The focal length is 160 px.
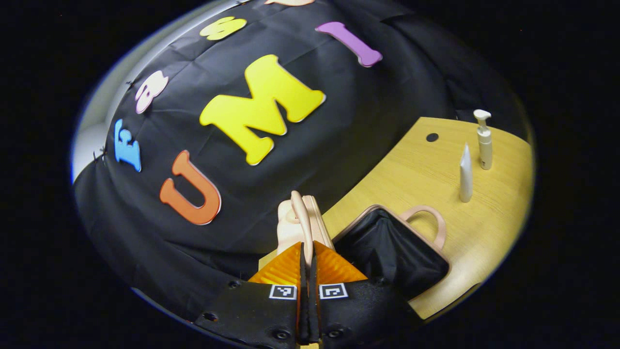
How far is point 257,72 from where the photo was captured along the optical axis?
1.247 feet

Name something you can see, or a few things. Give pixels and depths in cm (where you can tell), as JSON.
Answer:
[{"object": "white tube", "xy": [465, 174]}, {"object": "wooden worktop", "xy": [416, 169], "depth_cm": 41.3}, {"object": "cream pump bottle", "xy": [484, 141]}, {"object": "small peach-coloured suitcase", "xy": [438, 252]}, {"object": "suitcase lid", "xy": [291, 228]}]

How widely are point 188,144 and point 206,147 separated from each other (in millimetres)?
87

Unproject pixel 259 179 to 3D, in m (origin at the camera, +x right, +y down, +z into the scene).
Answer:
(-0.172, 0.014, 0.517)

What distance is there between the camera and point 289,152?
19.54 inches

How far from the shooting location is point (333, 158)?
52.7 cm

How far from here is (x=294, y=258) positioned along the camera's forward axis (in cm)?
10.4

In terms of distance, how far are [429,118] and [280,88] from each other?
0.634m

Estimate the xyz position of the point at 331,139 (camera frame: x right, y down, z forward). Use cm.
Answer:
(7.4, -13.8, 49.8)

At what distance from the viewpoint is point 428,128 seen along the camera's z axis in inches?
17.90

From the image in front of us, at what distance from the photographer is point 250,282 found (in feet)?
0.200

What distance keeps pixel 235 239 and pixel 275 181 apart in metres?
0.379

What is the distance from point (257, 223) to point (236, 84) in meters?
0.602

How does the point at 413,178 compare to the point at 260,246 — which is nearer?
the point at 413,178

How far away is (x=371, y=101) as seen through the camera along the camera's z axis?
0.464 metres

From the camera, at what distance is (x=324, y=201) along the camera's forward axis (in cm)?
58.9

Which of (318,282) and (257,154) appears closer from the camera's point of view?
(318,282)
